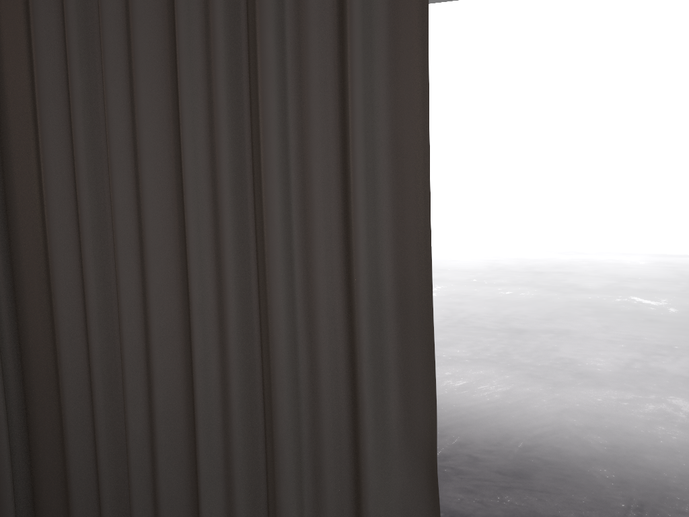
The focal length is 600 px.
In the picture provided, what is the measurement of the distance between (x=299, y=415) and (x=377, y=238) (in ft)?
0.80

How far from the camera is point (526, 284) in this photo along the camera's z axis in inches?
201

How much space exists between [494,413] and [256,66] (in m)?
2.15

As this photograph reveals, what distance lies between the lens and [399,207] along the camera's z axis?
2.10 feet

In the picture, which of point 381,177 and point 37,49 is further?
point 37,49

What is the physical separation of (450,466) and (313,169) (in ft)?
5.49

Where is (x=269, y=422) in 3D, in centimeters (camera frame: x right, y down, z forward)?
(-9, 24, 73)

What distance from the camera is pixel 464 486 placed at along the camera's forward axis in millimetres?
1917

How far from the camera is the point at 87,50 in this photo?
31.1 inches

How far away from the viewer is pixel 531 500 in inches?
72.0

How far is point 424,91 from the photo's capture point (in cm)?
60

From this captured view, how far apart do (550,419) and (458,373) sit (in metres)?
0.61

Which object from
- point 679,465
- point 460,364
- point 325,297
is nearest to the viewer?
point 325,297

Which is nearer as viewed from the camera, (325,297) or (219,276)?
(325,297)

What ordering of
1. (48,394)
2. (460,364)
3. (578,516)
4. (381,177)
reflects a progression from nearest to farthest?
1. (381,177)
2. (48,394)
3. (578,516)
4. (460,364)

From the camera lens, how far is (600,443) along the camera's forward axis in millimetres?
2195

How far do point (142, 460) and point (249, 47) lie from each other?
0.56 m

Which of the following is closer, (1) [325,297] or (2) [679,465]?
(1) [325,297]

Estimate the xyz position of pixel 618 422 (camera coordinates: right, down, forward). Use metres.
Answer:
(1.09, 0.77, 2.37)

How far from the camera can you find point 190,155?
2.38ft

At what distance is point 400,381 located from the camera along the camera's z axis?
67 centimetres

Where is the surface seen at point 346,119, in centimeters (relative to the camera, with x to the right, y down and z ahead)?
(0, -12, 64)

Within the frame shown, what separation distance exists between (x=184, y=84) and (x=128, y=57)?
0.09m
